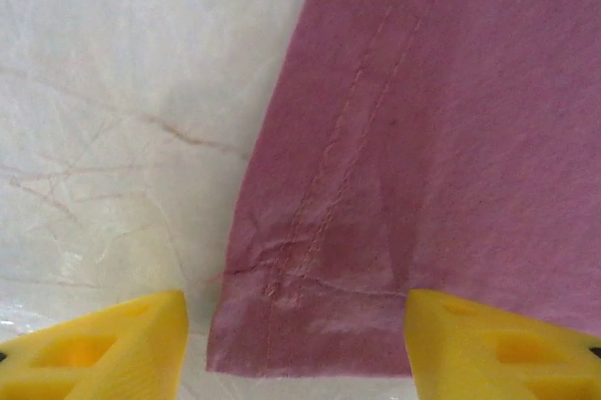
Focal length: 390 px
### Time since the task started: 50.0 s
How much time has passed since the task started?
50.0 s have passed since the task started.

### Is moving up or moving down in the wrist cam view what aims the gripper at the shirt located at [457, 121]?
Up

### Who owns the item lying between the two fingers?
The photo doesn't show who owns it, so I can't tell.

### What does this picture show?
Two yellow gripper fingers are positioned by the corner of a mauve-pink piece of stitched fabric lying on a pale surface with brownish veins or creases.

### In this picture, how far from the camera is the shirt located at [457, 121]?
79 mm

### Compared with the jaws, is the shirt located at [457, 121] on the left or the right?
Right

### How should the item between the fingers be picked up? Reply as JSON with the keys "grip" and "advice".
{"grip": "gentle pinch", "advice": "Close the fingers on the edge near the corner, then lift slowly so the soft material doesn't slip or snag."}

